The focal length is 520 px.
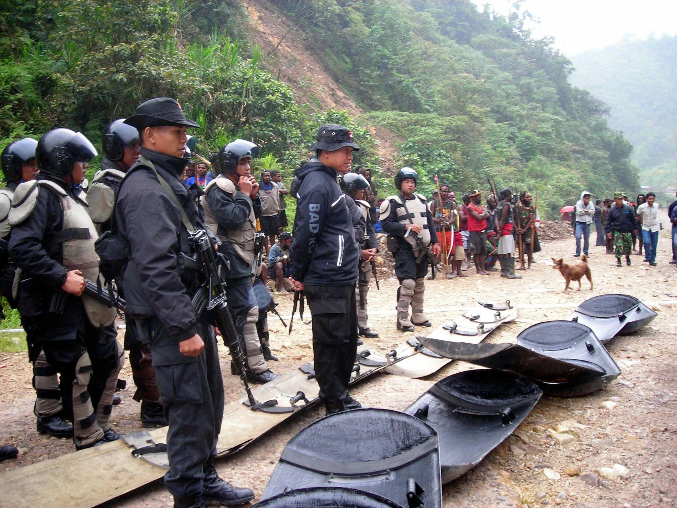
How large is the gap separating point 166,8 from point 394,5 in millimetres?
24648

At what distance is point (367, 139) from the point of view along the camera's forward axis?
18.0 metres

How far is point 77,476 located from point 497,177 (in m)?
24.0

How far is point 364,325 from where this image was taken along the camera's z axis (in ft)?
21.5

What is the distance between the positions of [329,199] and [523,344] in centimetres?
263

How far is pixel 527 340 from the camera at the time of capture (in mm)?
5125

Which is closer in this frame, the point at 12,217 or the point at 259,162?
the point at 12,217

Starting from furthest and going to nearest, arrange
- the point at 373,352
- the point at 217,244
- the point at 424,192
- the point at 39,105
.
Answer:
the point at 424,192, the point at 39,105, the point at 373,352, the point at 217,244

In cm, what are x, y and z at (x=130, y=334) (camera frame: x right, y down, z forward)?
(-152, 59, 382)

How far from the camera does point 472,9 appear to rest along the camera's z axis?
168ft

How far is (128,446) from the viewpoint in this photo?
10.8 ft

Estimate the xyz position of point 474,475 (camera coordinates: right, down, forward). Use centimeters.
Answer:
(82, 134, 315)

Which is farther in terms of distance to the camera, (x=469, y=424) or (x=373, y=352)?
(x=373, y=352)

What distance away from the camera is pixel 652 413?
392 cm

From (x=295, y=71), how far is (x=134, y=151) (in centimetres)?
2158

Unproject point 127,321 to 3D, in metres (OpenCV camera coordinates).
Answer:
(-1.49, 0.48, 3.68)

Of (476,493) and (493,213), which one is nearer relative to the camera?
(476,493)

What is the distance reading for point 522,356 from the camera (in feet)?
11.8

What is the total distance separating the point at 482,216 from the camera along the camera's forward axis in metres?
11.7

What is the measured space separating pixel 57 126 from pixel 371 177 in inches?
323

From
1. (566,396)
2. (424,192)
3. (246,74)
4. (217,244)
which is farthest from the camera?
(424,192)

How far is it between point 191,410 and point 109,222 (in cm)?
172

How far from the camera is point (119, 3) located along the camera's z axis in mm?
11836
